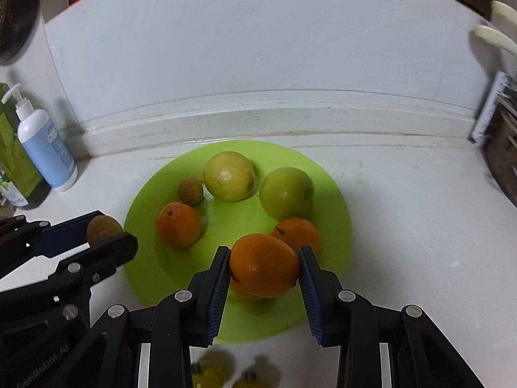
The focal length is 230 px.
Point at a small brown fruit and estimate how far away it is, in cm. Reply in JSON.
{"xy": [189, 191], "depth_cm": 22.3}
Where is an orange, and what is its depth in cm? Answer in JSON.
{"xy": [264, 266], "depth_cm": 10.0}
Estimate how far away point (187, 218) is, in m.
0.191
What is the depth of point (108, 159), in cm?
30.6
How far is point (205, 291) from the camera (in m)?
0.082
